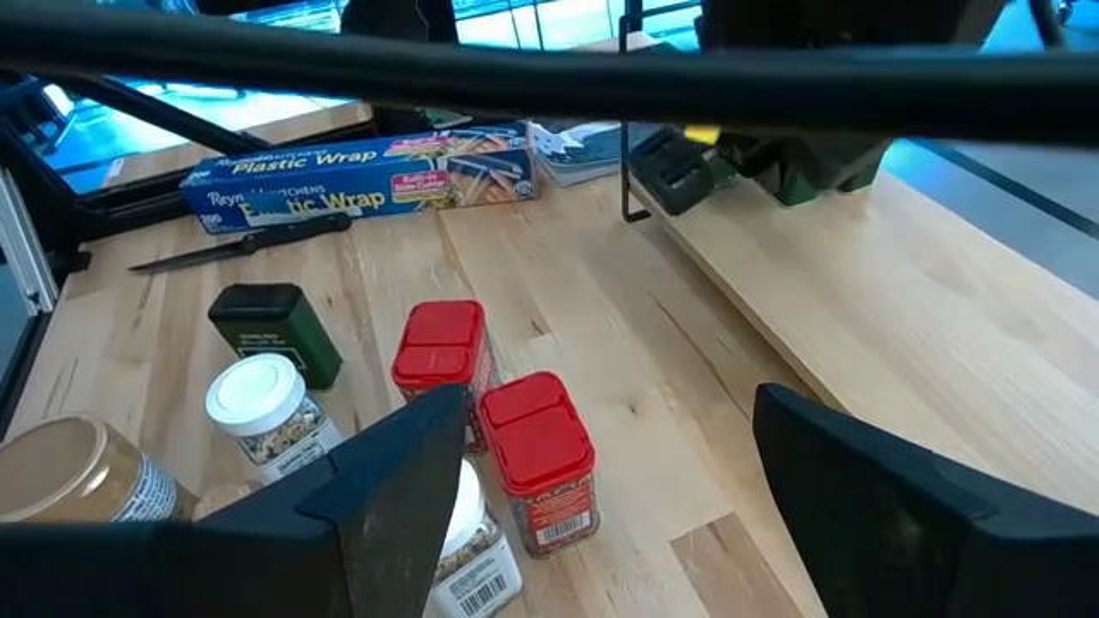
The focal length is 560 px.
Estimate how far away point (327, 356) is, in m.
0.408
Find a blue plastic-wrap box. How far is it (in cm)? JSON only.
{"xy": [363, 177], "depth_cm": 53.7}
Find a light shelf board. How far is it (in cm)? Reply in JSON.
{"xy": [910, 327], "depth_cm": 35.4}
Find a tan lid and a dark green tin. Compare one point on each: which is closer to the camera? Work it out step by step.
Tan lid: pixel (78, 467), depth: about 25.1 cm
Dark green tin: pixel (277, 332), depth: about 36.7 cm
Compare the depths: 25.1 < 36.7
Answer: tan lid
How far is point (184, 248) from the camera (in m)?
0.559
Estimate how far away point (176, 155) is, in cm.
69.9
